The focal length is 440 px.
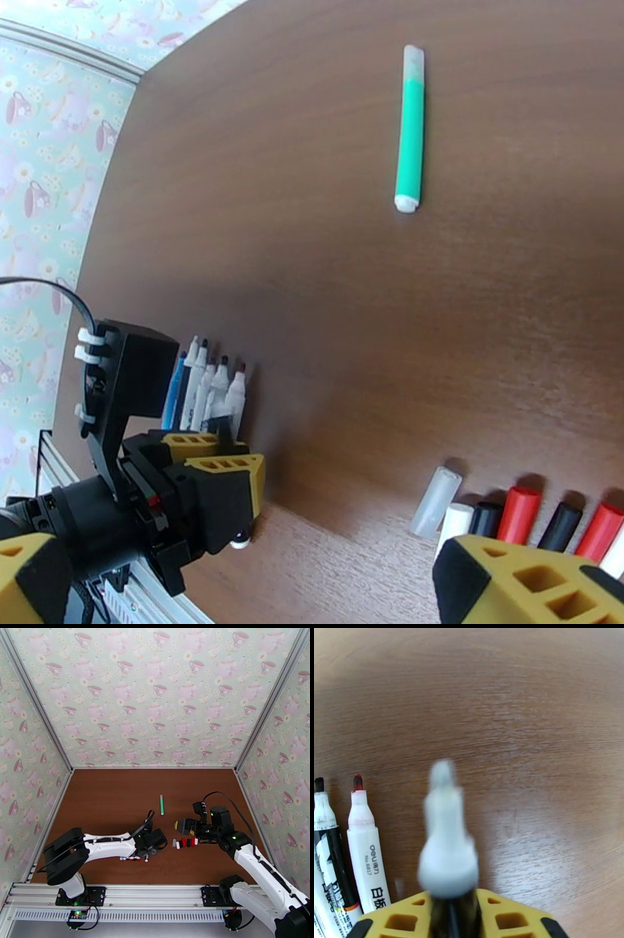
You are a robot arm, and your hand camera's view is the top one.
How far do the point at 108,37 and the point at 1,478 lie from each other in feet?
2.785

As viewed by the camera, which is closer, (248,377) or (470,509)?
(470,509)

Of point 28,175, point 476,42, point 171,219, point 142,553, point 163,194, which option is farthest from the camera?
point 28,175

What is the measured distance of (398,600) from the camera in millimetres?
205

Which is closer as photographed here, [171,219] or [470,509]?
[470,509]

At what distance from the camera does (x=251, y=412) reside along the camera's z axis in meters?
0.315

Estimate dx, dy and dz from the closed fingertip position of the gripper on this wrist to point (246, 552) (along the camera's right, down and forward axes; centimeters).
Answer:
(-3.9, 12.6, 20.3)

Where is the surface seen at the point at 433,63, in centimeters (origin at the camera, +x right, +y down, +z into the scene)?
(9.2, -18.1, 26.3)

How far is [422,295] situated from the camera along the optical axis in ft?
0.799

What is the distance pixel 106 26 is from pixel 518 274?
0.763 meters

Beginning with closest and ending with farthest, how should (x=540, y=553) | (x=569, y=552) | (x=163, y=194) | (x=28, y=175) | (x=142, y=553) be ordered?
(x=540, y=553) < (x=569, y=552) < (x=142, y=553) < (x=163, y=194) < (x=28, y=175)

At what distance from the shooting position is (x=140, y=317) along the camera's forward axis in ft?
1.519

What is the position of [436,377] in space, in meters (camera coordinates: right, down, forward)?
(0.069, 0.035, 0.228)

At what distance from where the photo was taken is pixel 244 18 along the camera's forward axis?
467 mm

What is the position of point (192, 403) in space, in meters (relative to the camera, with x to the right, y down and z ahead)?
(-0.098, 0.075, 0.343)

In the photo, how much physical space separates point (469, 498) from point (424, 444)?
4.1cm

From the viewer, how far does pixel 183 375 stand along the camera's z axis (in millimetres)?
358

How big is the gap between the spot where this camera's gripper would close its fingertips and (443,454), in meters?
0.153

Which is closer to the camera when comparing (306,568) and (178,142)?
(306,568)

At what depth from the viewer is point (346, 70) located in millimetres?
320

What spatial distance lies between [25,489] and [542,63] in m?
0.955

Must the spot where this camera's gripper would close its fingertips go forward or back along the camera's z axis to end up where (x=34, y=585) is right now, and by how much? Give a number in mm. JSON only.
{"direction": "back", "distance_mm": 26}

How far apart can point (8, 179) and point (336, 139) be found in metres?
0.613

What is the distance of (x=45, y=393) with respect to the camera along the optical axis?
66.9 centimetres

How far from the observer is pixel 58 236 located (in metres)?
0.668

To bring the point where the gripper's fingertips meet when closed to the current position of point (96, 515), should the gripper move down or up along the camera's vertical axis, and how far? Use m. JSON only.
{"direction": "down", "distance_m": 0.053}

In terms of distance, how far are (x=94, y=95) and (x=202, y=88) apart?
35.8cm
